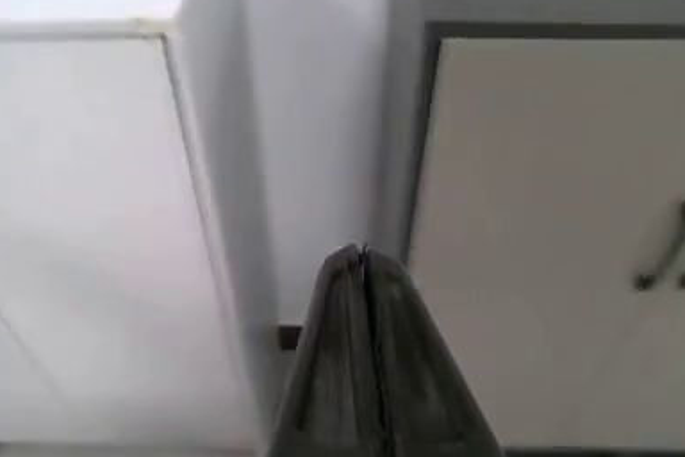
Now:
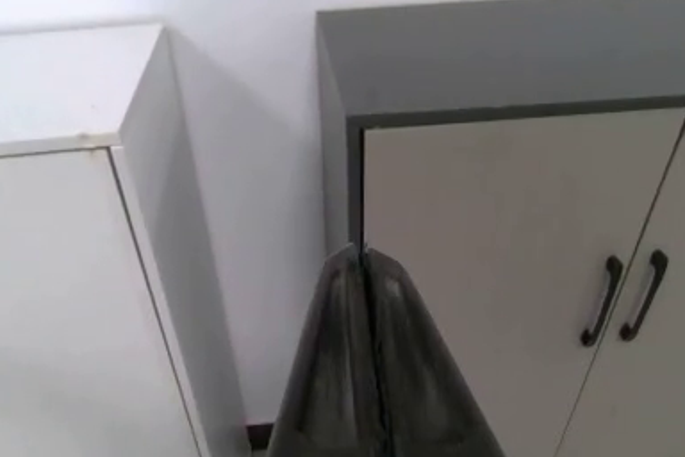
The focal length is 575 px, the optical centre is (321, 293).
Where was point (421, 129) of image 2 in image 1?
[508, 42]
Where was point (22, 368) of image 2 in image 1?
[67, 256]
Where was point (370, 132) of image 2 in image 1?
[449, 42]
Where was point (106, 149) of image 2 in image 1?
[160, 36]
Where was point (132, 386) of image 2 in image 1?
[174, 283]
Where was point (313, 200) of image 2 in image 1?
[370, 104]
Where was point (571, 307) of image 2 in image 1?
[633, 249]
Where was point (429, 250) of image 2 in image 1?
[493, 176]
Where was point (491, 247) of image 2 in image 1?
[560, 178]
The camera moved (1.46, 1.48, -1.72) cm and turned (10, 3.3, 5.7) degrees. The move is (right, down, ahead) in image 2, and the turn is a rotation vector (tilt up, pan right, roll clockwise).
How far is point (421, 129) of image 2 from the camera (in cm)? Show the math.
In image 1: (508, 42)
Lens distortion: small
Without the rotation = (508, 42) rotated by (-10, -3.3, -5.7) degrees = (443, 143)
Parallax in x = 443 − 421 = 22 px
Pixels from centre = 443 − 321 = 122 px
Depth = (focal length × move right − pixels from centre × move ahead) / parallax = (575 × 1.46 − 122 × (-1.72)) / 22 = (839.5 − (-209.84)) / 22 = 1049.34 / 22 = 47.7 cm
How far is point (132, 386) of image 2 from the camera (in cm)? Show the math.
In image 1: (174, 283)
Lens distortion: small
Without the rotation = (174, 283) rotated by (-10, -3.3, -5.7) degrees = (140, 402)
Parallax in y = 402 − 386 = 16 px
Pixels from centre = 402 − 293 = 109 px
Depth = (focal length × move down − pixels from centre × move ahead) / parallax = (575 × 1.48 − 109 × (-1.72)) / 16 = (851 − (-187.48)) / 16 = 1038.48 / 16 = 64.9 cm
